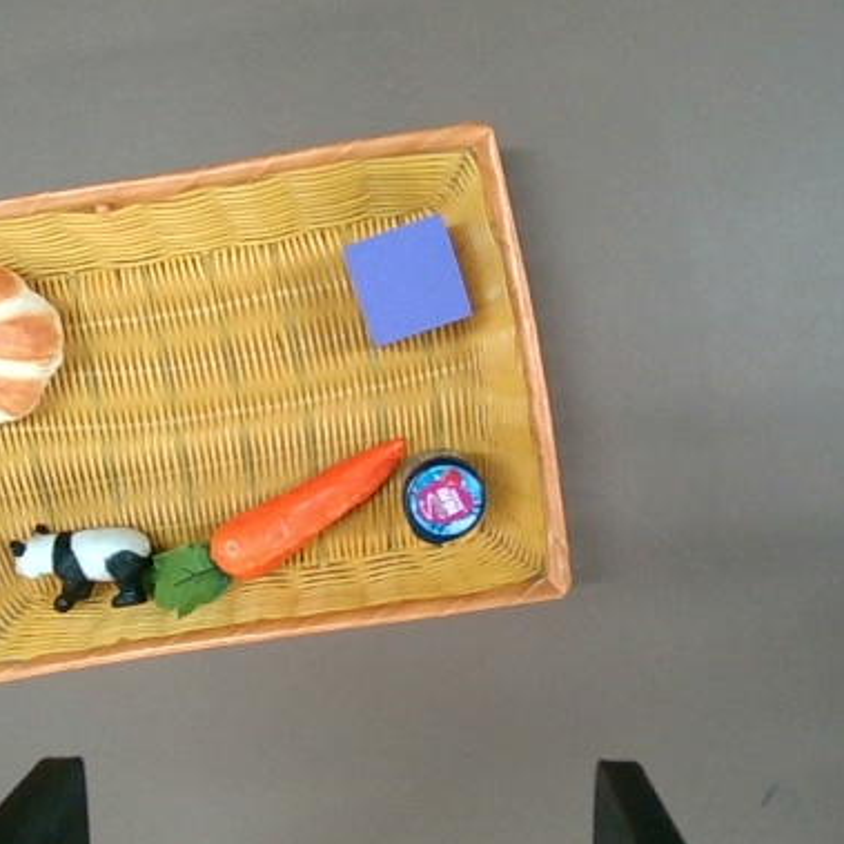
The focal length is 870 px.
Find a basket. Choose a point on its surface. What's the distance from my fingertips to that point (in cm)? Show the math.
Where the fingertips would meet: pixel (340, 812), depth ≈ 16.4 cm
Basket: pixel (221, 375), depth ≈ 56.5 cm
Ahead = object depth - fingertip depth = 56.5 - 16.4 = 40.1 cm
Right of the fingertips ≈ -10.3 cm
Down from the fingertips ≈ -13.5 cm
Total distance = √(ahead² + right² + down²) = √(40.1² + (-10.3)² + (-13.5)²) = 43.5 cm
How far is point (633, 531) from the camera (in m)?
0.589
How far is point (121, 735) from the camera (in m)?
0.606
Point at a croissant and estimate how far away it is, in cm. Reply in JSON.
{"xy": [10, 326], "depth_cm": 51.2}
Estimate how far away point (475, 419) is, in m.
0.562
